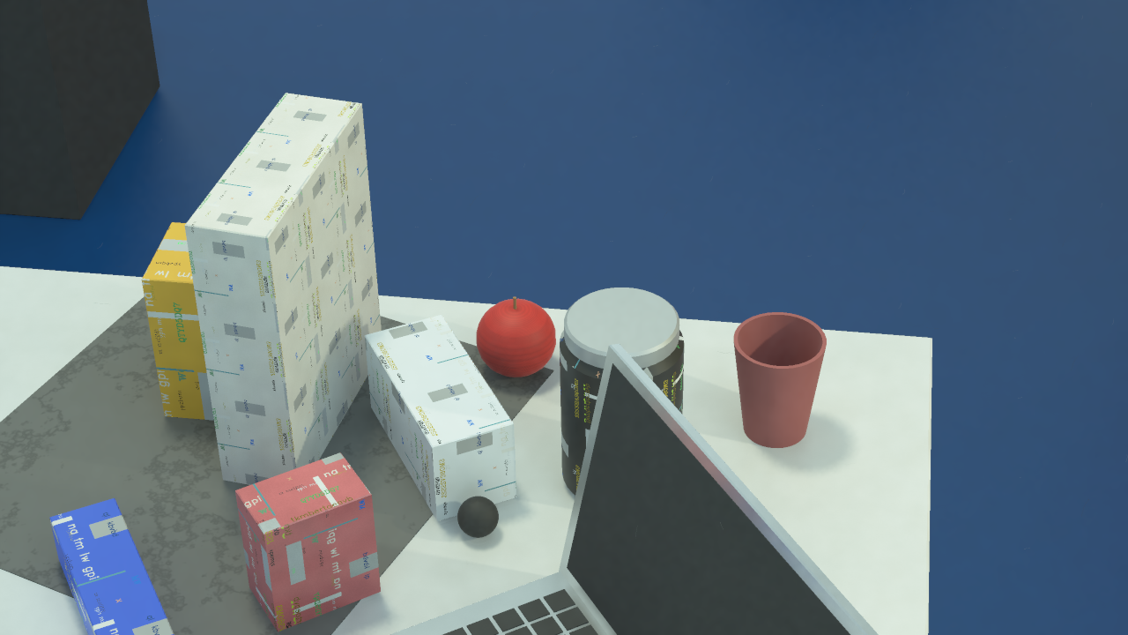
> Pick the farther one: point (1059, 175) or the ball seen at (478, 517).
point (1059, 175)
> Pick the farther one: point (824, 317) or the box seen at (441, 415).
point (824, 317)
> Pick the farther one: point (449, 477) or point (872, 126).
point (872, 126)
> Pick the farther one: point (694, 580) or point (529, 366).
point (529, 366)
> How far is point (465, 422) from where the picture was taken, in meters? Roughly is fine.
1.5
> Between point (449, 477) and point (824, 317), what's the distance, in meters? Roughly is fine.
1.3
